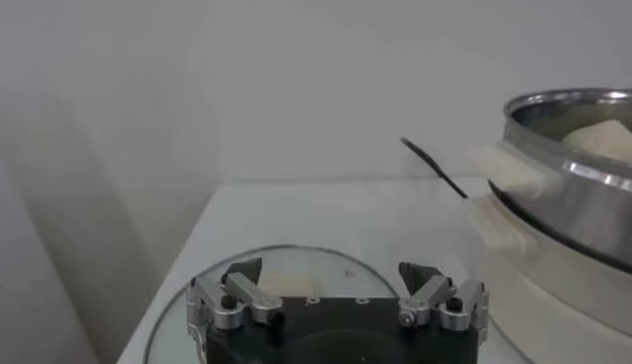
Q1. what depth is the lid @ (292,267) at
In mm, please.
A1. 458 millimeters

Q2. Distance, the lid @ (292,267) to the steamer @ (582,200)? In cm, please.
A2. 32.3 centimeters

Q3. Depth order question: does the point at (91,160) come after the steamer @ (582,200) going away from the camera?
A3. yes

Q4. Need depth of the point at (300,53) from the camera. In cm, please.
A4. 58.5 centimeters

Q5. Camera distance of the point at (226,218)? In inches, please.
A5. 22.8 inches

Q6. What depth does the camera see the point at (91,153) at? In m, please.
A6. 0.667 meters

